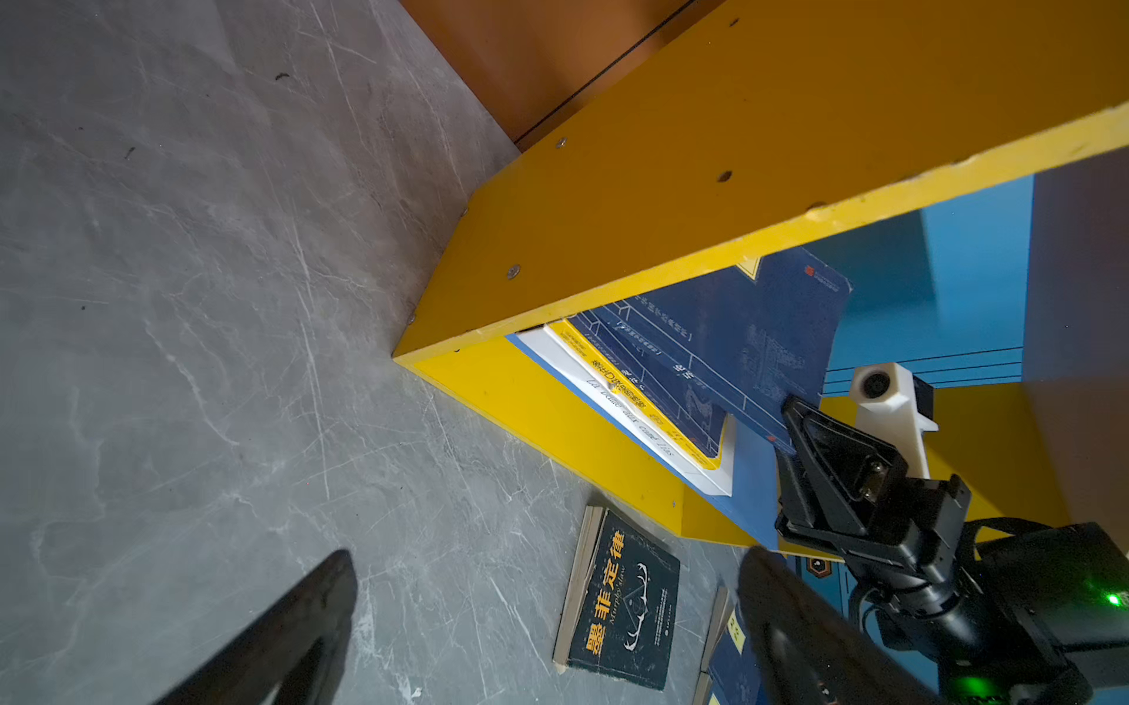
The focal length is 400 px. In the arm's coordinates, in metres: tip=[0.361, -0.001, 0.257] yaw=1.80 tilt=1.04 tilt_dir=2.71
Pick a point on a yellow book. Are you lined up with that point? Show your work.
Yellow book: at (566, 331)
Spot straight below the gripper: (270, 509)
Offset right in the picture ≈ 0.083 m
Offset up in the picture ≈ 0.091 m
Picture right, in the arm's axes = (cos(yaw), sin(yaw)) = (cos(1.80), sin(1.80)) = (-0.227, 0.974)
Picture up, in the arm's axes = (-sin(yaw), cos(yaw)) = (-0.974, -0.227)
Move = offset right × picture right + offset up × picture up = 0.083 × (-0.227, 0.974) + 0.091 × (-0.974, -0.227) = (-0.107, 0.060) m
Target = tip + move = (0.361, -0.001) + (-0.107, 0.060) = (0.254, 0.059) m
Length of the move = √((-0.107)² + 0.060²) = 0.123 m
Lined up (within 0.02 m)? 0.123 ≥ 0.02, so no
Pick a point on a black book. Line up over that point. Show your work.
Black book: at (621, 598)
Spot straight below the gripper: (270, 509)
Offset right in the picture ≈ 0.366 m
Offset up in the picture ≈ -0.117 m
Picture right, in the arm's axes = (cos(yaw), sin(yaw)) = (cos(1.80), sin(1.80)) = (-0.227, 0.974)
Picture up, in the arm's axes = (-sin(yaw), cos(yaw)) = (-0.974, -0.227)
Move = offset right × picture right + offset up × picture up = 0.366 × (-0.227, 0.974) + (-0.117) × (-0.974, -0.227) = (0.031, 0.383) m
Target = tip + move = (0.361, -0.001) + (0.031, 0.383) = (0.392, 0.382) m
Length of the move = √(0.031² + 0.383²) = 0.384 m
Lined up before the move (within 0.02 m)? 0.384 ≥ 0.02, so no
